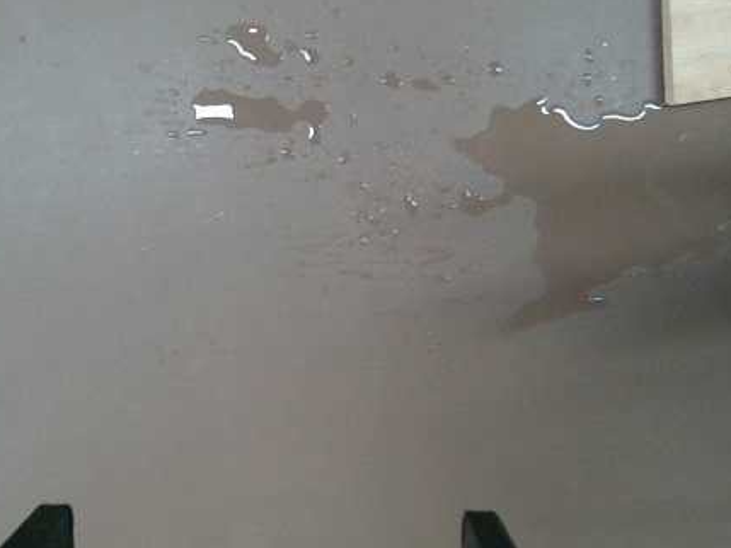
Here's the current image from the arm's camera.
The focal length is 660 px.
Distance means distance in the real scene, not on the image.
- How far does point (115, 502) sit from point (580, 490)? Roughly is fine.
- 0.47 m
- How far does point (0, 490) sit from point (181, 198)? Roughly is fine.
- 0.35 m
- How far does point (278, 125) sit from point (723, 475)? Roughly is fine.
- 0.55 m
- How far is point (181, 198) from where the picture was taken? Roughly is fine.
- 0.59 m
- Guess how far point (420, 547) is from the lens. Roughly is fine.
- 0.67 m
- how far away is point (723, 475) from the camera in this shot
Roughly is fine.
- 0.67 m
- how far away is point (0, 490) from the camera in this shot
Roughly is fine.
- 0.63 m
- At what distance from the camera does point (115, 502) appear? Roughly is fine.
- 0.64 m
